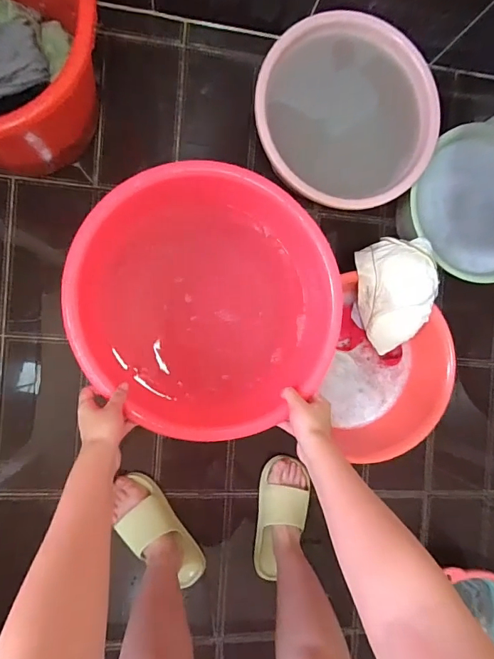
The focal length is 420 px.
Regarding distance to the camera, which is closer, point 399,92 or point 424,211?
point 399,92

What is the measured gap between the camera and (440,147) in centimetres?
84.4

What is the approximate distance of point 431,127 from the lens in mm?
812

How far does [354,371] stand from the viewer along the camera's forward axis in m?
0.917

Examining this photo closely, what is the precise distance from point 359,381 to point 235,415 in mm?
403

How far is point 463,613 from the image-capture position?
0.284 meters

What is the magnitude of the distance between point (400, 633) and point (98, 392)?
1.324ft

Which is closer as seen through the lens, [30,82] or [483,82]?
[30,82]

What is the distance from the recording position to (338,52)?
77.6 centimetres

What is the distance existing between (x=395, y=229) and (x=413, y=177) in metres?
0.150

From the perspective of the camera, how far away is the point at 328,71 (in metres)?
0.783

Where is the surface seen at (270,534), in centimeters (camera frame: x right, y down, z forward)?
(4.8, 41.5, 85.8)

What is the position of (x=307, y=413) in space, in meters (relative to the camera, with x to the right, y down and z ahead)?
(0.075, 0.104, 0.528)

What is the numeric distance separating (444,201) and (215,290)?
538 millimetres

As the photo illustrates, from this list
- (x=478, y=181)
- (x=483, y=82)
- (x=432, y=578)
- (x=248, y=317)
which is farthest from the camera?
(x=483, y=82)

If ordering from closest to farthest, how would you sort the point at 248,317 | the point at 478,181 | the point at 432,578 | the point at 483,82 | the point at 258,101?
the point at 432,578, the point at 248,317, the point at 258,101, the point at 478,181, the point at 483,82

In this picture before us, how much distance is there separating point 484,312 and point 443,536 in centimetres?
61.8

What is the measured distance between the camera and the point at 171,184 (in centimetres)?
56.7

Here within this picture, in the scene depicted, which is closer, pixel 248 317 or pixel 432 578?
pixel 432 578

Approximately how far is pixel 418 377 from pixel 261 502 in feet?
1.387

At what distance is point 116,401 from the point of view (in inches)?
20.66

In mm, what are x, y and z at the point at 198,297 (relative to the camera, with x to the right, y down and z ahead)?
(-74, -48, 648)

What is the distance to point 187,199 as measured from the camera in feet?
1.930
